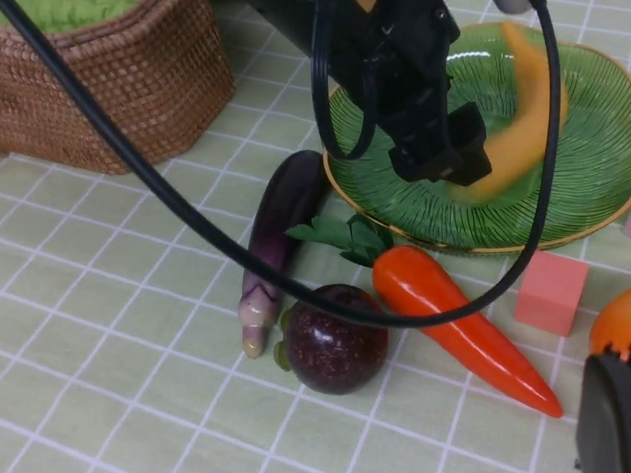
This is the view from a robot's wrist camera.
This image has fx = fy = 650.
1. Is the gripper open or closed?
It can't be told for sure from this view.
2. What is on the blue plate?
The plate is green, not blue, and it holds a curved yellow-orange object.
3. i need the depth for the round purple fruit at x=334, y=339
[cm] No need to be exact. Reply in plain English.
The distance from the camera to the round purple fruit at x=334, y=339 is 36 cm.
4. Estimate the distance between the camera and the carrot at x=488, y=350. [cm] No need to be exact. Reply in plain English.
The depth of the carrot at x=488, y=350 is 38 cm.
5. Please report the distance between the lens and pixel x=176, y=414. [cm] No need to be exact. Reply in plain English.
Looking through the camera, pixel x=176, y=414 is about 40 cm away.
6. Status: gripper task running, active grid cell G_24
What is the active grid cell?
The active grid cell is G_24.
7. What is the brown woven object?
A wicker basket
